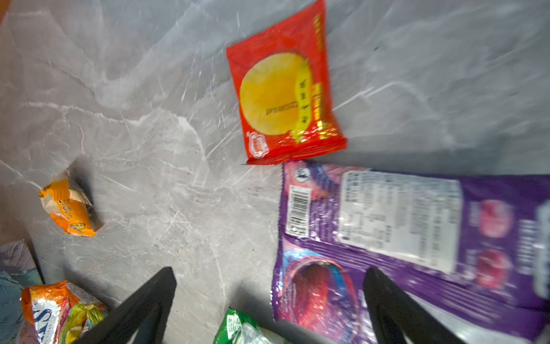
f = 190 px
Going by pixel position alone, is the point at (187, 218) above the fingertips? Yes.
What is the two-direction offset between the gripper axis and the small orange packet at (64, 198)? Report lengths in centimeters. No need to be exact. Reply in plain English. The alignment correction needed for the small orange packet at (64, 198) in gripper coordinates is 25 cm to the left and 5 cm down.
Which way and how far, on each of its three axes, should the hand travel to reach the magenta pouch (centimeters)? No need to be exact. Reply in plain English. 10 cm to the right, 1 cm up and 2 cm forward.
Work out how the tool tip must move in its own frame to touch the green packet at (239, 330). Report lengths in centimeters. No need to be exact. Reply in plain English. About 3 cm to the left, 11 cm down and 3 cm forward.
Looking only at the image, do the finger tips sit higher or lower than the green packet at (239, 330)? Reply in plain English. In the image, the finger tips appear higher than the green packet at (239, 330).
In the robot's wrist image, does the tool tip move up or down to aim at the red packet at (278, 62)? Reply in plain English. Looks like up.
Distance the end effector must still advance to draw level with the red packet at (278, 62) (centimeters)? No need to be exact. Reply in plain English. 11 cm forward.
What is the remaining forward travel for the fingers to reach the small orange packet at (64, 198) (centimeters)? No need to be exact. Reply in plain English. Around 13 cm forward.
